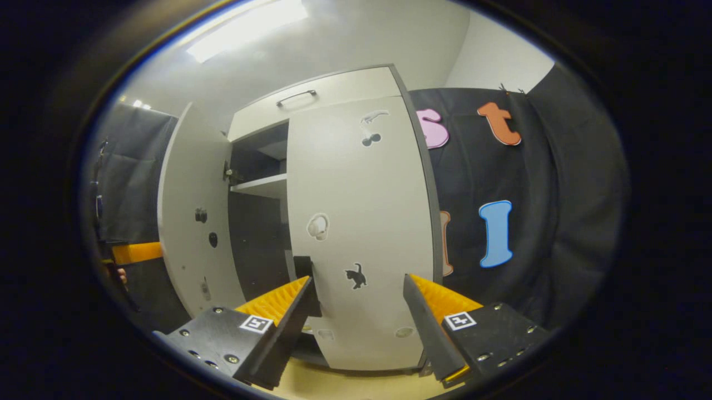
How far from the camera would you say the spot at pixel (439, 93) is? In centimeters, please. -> About 63.9 cm
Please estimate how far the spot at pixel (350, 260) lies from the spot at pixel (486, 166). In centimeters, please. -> About 63.5 cm
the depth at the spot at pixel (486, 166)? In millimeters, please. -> About 542 mm
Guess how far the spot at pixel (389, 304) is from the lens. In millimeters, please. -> About 259 mm
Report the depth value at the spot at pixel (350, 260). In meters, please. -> About 0.278 m
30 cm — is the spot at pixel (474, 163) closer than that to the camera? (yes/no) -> No
